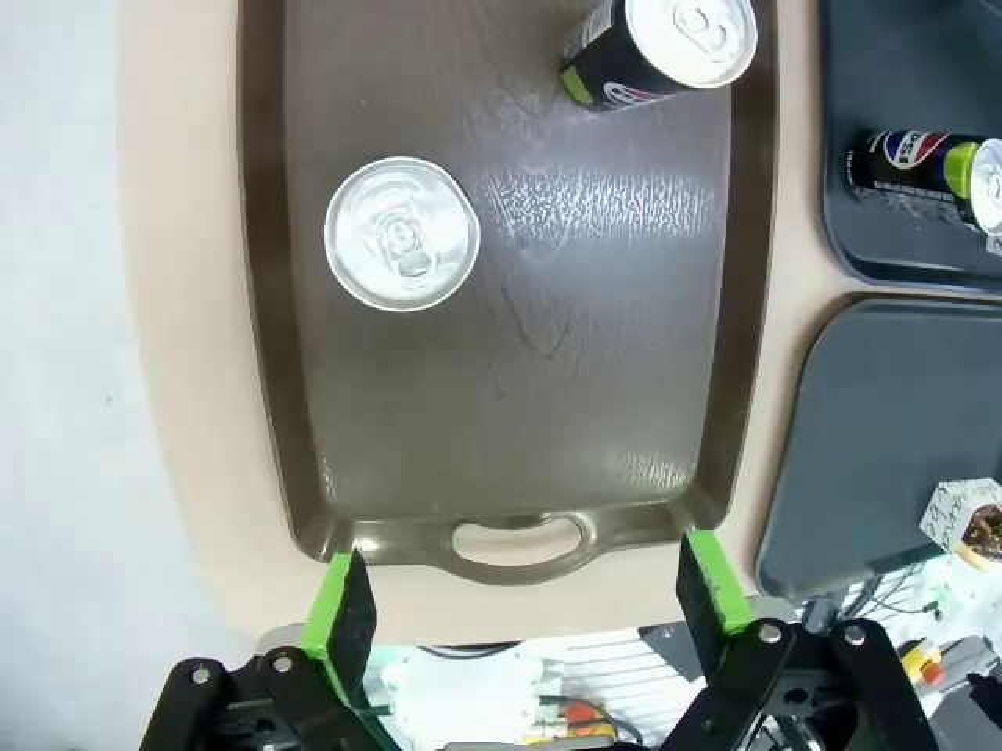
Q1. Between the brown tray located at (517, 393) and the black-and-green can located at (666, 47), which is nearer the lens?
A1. Of the black-and-green can located at (666, 47) and the brown tray located at (517, 393), the shallower in depth is the black-and-green can.

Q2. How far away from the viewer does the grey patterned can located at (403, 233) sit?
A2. The z-distance from the camera to the grey patterned can located at (403, 233) is 18.1 cm.

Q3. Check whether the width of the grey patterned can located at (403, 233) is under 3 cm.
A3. nope

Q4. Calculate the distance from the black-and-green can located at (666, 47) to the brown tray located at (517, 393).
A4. The distance separating the black-and-green can located at (666, 47) and the brown tray located at (517, 393) is roughly 21.4 cm.

